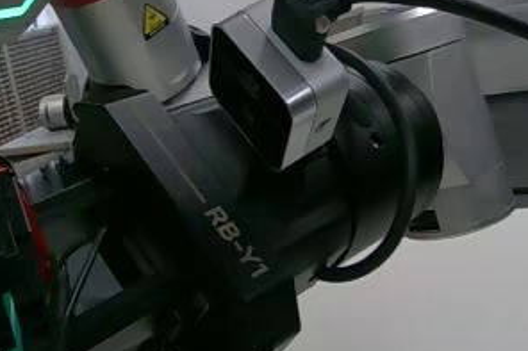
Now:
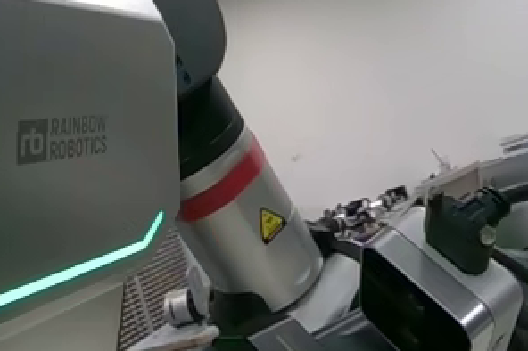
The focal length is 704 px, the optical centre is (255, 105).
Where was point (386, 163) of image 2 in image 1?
out of view
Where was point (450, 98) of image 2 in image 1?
out of view
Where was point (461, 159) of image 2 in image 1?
hidden
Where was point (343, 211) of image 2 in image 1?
hidden
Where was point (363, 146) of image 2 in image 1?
out of view
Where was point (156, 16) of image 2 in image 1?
out of view
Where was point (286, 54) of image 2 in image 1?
out of view
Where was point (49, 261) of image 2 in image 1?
out of view
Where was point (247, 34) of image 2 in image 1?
out of view
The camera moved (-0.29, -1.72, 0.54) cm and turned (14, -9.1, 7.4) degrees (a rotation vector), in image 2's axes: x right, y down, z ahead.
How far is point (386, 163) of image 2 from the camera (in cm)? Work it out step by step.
In image 1: out of view, so can't triangulate
Depth: about 545.7 cm
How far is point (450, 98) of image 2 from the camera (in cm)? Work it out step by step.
In image 1: out of view, so can't triangulate
Depth: about 526.9 cm
